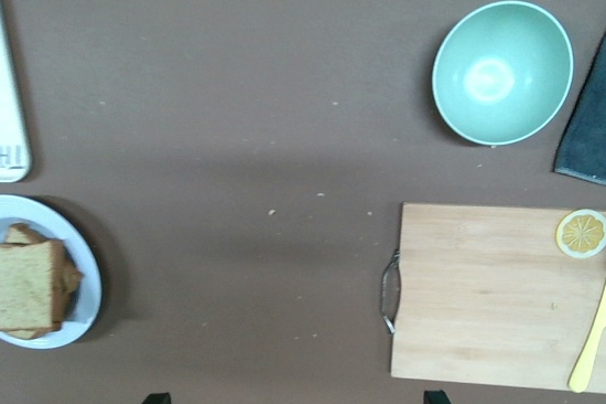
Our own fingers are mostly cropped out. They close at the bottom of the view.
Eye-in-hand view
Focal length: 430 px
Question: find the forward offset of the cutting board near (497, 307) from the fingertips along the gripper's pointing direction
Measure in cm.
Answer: 35.8

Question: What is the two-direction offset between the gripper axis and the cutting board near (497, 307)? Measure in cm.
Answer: 22.5 to the right / 6.2 down

